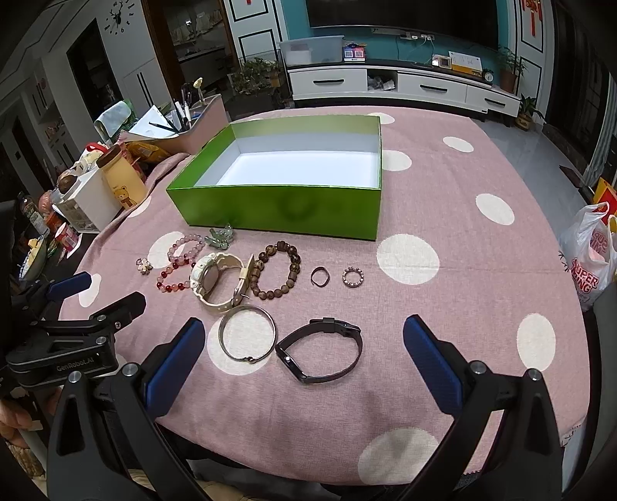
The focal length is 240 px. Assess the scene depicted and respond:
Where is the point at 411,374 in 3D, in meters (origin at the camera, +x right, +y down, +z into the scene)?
(0.092, 0.108, 0.170)

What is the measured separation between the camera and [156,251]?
31.3 cm

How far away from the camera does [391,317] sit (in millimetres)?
207

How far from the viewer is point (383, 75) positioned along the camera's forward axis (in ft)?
4.678

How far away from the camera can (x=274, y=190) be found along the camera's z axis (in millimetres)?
239

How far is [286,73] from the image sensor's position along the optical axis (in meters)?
1.480

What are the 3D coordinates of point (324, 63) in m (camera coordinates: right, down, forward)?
(0.143, -1.419, 1.381)

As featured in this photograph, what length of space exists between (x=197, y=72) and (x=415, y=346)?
3.599 metres

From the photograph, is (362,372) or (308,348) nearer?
(362,372)

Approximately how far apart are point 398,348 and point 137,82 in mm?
3279

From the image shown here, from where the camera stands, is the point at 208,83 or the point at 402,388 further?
the point at 208,83

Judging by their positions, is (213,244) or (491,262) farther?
(213,244)

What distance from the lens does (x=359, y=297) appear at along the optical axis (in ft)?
0.741

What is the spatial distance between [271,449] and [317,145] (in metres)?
0.436

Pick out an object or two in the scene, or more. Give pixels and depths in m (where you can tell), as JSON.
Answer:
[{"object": "empty green box", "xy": [285, 210], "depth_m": 0.259}, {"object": "silver bangle", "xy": [247, 337]}, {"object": "cream watch", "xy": [220, 279], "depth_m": 0.264}, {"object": "plastic bag", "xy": [590, 254]}, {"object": "black watch", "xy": [320, 355], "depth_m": 0.197}, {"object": "wooden bead bracelet", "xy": [278, 276]}]

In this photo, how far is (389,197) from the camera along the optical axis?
0.307 m

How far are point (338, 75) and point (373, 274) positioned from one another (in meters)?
1.796

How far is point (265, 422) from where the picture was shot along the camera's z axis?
16.3 centimetres
